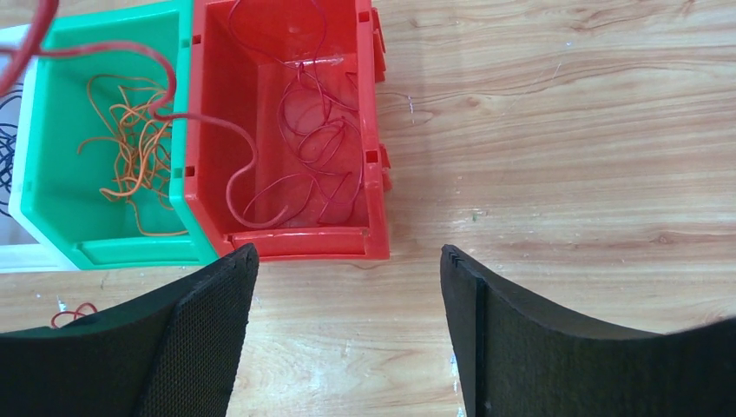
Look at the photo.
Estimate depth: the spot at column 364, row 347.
0.271 metres or so.
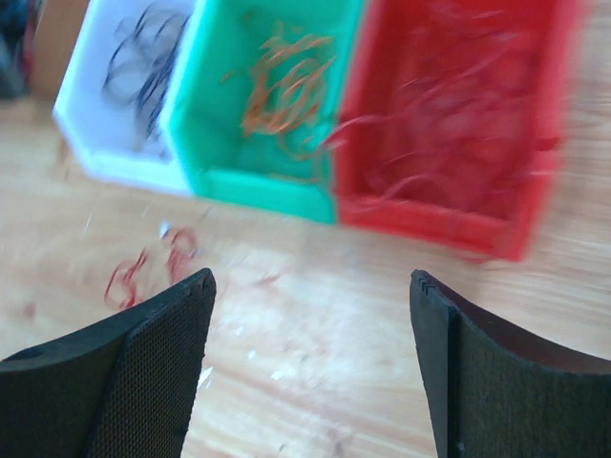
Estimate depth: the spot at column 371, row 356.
0.289 metres or so.
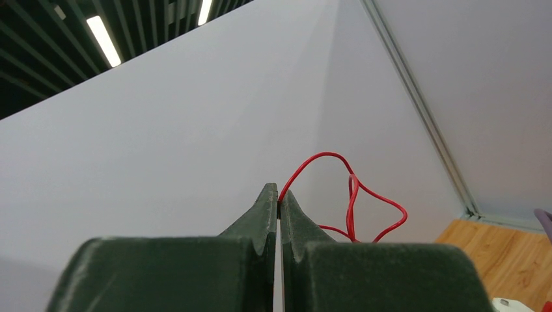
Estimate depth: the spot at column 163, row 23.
3.142 metres or so.
